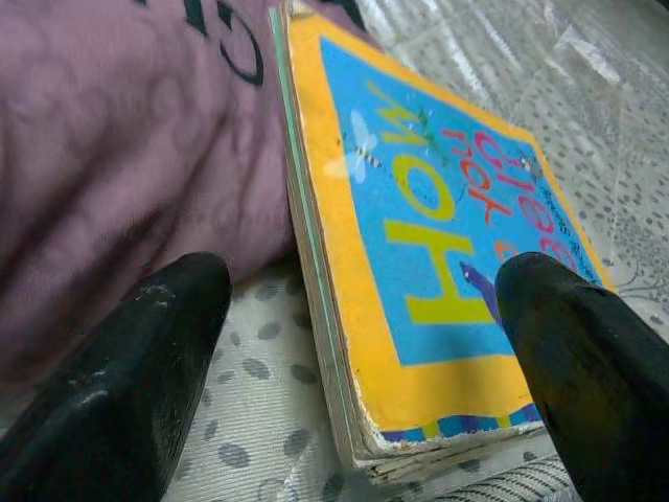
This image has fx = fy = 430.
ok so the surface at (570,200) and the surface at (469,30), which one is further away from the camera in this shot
the surface at (469,30)
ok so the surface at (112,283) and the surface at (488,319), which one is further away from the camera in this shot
the surface at (488,319)
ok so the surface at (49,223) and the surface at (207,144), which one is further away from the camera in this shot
the surface at (207,144)
